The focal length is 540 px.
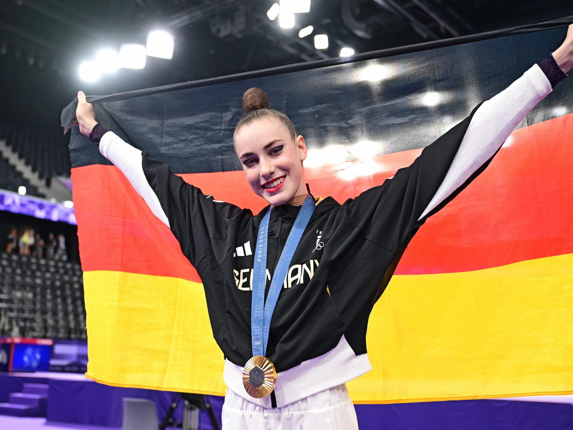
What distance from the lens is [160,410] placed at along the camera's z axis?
6744 millimetres

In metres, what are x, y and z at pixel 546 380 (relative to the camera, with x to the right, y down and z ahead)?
(0.84, 0.53, 1.71)

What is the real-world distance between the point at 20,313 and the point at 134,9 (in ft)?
26.8

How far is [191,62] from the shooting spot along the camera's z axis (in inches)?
391

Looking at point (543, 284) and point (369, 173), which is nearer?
point (543, 284)

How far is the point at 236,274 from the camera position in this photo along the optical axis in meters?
1.44

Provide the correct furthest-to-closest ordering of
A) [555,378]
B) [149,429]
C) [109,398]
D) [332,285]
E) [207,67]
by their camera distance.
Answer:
[207,67], [109,398], [149,429], [555,378], [332,285]

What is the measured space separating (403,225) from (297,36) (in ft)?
27.6

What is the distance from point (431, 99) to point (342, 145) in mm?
379

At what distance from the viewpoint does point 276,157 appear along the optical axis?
4.82 ft

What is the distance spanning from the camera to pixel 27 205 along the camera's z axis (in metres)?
17.2

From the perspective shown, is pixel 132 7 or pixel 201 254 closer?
pixel 201 254

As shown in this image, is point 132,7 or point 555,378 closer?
point 555,378

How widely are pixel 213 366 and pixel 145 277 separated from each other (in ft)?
1.54

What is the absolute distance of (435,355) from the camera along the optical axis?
6.18ft

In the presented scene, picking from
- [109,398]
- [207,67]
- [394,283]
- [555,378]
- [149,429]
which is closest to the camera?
[555,378]

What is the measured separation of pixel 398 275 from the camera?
2.02 meters

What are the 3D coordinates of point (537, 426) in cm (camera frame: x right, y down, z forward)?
(227, 191, 480)

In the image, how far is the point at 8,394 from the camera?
881cm

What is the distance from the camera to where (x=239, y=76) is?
208 centimetres

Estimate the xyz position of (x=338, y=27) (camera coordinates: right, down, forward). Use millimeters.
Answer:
(885, -3162, 9051)

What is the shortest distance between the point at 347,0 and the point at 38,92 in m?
12.2

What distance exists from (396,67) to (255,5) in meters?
6.95
